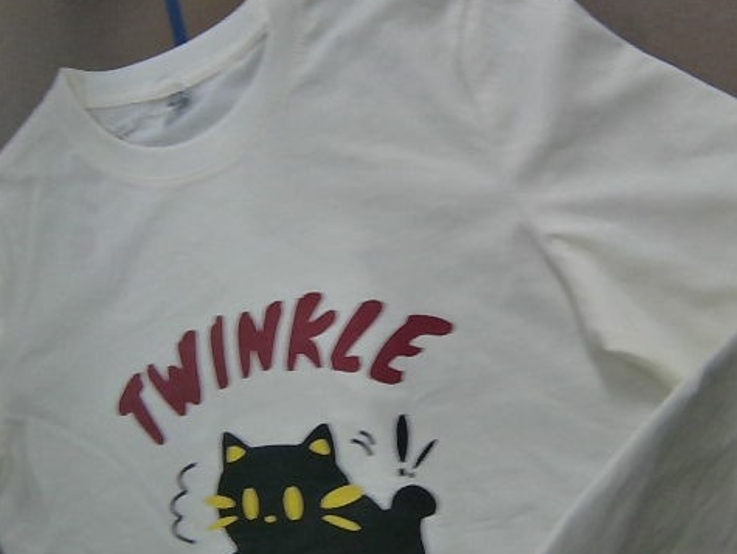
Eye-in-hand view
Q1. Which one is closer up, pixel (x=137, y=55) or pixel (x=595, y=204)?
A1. Pixel (x=595, y=204)

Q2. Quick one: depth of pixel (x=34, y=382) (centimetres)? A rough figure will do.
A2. Around 52 cm

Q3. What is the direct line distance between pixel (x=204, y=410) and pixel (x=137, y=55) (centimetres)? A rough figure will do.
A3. Around 24 cm

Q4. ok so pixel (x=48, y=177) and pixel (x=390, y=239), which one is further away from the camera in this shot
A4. Pixel (x=48, y=177)

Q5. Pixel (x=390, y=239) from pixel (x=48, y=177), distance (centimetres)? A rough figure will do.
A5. Around 27 cm

